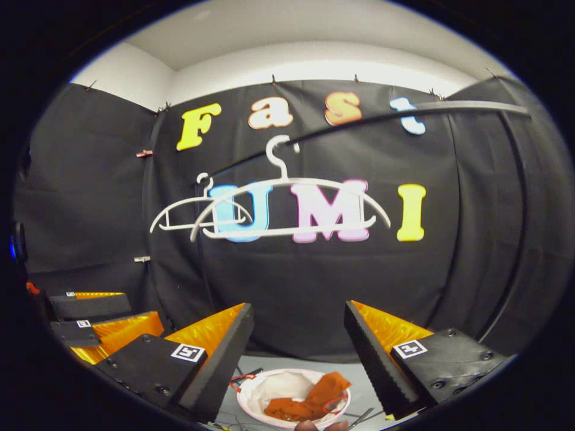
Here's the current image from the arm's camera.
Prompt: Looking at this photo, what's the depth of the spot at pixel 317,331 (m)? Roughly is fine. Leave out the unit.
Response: 0.85

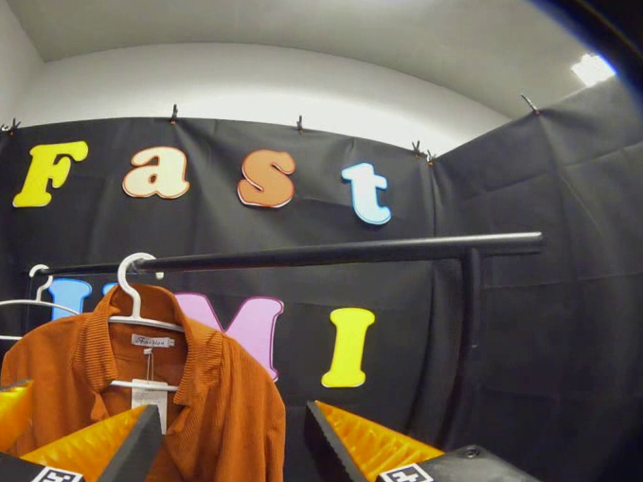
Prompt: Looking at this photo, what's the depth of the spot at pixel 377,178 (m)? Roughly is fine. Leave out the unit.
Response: 1.23

